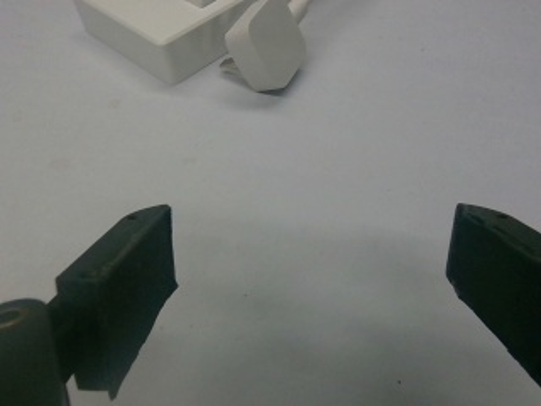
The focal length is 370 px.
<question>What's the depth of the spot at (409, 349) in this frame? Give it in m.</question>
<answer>0.118 meters</answer>
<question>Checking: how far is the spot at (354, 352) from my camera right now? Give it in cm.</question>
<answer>11.8 centimeters</answer>
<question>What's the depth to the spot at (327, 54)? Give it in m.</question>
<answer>0.210 meters</answer>
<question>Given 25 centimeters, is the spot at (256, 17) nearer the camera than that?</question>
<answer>Yes</answer>
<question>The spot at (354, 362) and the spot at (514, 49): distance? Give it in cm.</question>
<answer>20.4 centimeters</answer>
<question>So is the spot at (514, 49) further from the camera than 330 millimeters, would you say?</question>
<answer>No</answer>
